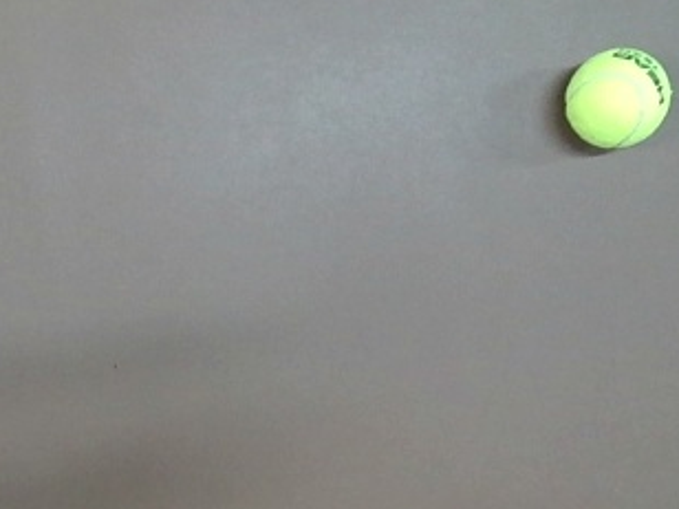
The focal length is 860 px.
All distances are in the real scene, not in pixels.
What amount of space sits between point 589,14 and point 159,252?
35.5cm

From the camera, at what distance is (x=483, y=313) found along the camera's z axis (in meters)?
0.661

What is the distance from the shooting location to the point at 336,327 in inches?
25.50

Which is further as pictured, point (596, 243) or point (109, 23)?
point (596, 243)

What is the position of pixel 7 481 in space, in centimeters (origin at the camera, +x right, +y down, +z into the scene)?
(-25.7, 17.5, 62.3)

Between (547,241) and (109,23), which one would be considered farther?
(547,241)

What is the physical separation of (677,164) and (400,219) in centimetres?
20.9

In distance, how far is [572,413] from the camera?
67.5cm

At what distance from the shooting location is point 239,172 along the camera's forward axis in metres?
0.631

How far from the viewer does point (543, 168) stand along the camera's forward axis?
2.163 ft

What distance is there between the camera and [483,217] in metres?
0.656

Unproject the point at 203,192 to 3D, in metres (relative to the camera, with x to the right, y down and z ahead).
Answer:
(-0.101, -0.045, 0.629)

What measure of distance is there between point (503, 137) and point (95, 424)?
0.372 meters

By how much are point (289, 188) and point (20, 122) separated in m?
0.202

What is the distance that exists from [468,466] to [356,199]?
224 millimetres

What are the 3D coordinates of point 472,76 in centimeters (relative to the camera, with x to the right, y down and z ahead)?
(9.4, -12.8, 64.8)

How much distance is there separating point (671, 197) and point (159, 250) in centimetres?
38.2

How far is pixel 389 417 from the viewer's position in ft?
2.157

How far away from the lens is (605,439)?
68.0 centimetres

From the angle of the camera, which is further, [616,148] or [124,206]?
[616,148]

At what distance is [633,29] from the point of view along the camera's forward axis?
660mm
